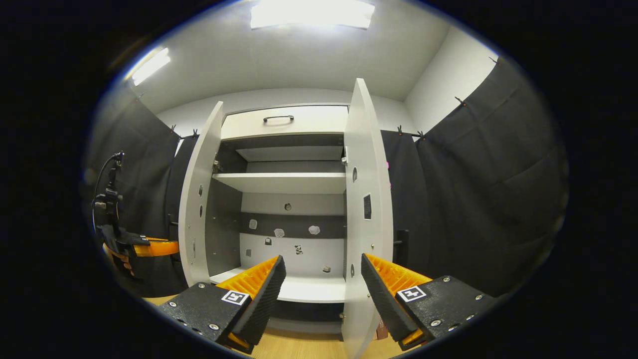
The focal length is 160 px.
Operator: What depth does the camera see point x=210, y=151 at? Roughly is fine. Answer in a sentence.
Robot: Seen from the camera, point x=210, y=151 lies at a depth of 43 centimeters.
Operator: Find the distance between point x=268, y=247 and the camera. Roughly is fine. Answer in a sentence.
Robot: The depth of point x=268, y=247 is 69 centimeters.
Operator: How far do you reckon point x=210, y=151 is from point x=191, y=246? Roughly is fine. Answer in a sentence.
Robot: The Euclidean distance from point x=210, y=151 to point x=191, y=246 measures 34 centimeters.
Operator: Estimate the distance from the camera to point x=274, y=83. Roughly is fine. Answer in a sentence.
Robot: The picture puts point x=274, y=83 at a depth of 190 centimeters.
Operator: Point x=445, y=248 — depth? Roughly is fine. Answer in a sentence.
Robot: The camera depth at point x=445, y=248 is 69 centimeters.
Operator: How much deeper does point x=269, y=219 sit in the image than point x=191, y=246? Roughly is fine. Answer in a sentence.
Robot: Along the optical axis, point x=269, y=219 is offset behind point x=191, y=246 by 44 centimeters.
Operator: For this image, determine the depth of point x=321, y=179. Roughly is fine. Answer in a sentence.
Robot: In this image, the depth of point x=321, y=179 is roughly 53 centimeters.
